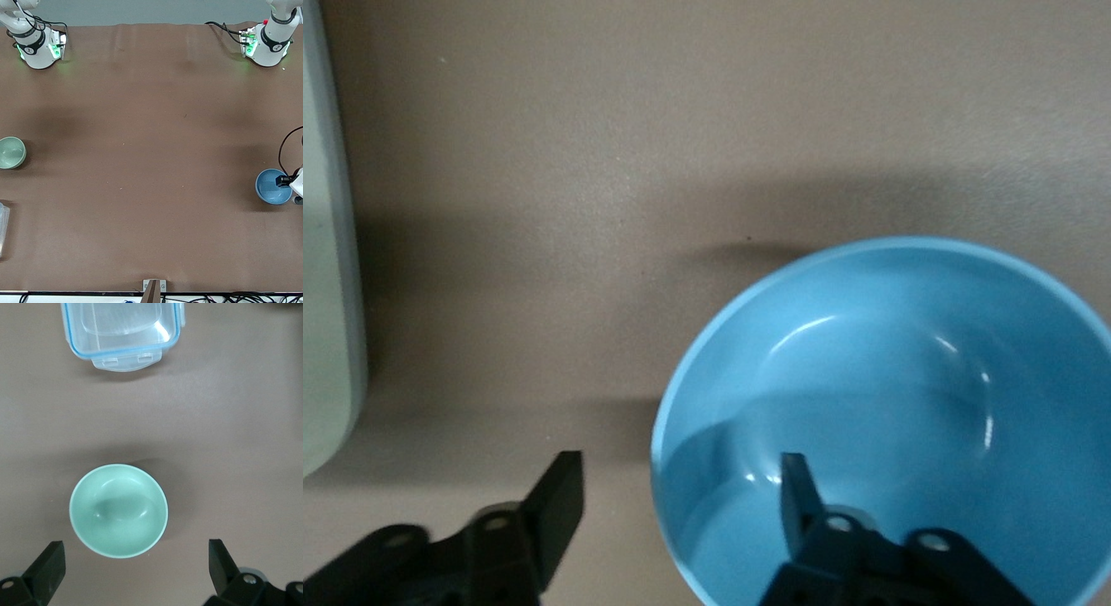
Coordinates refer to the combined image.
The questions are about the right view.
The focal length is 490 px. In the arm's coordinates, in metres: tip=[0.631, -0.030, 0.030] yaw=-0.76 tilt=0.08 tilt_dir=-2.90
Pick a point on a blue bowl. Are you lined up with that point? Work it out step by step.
Blue bowl: pixel (897, 405)
Going straight down, the gripper lands at: (679, 492)
Error right in the picture ≈ 0.079 m
Error up in the picture ≈ 0.021 m
Picture right, in the arm's axes = (cos(yaw), sin(yaw)) = (cos(-0.76), sin(-0.76)) = (0.725, -0.689)
Picture up, in the arm's axes = (-sin(yaw), cos(yaw)) = (0.689, 0.725)
Move = error right × picture right + error up × picture up = 0.079 × (0.725, -0.689) + 0.021 × (0.689, 0.725) = (0.072, -0.039) m
Target = tip + move = (0.631, -0.030) + (0.072, -0.039) = (0.703, -0.069) m
Distance to move = √(0.072² + (-0.039)²) = 0.082 m
Lined up (within 0.02 m)? 0.082 ≥ 0.02, so no
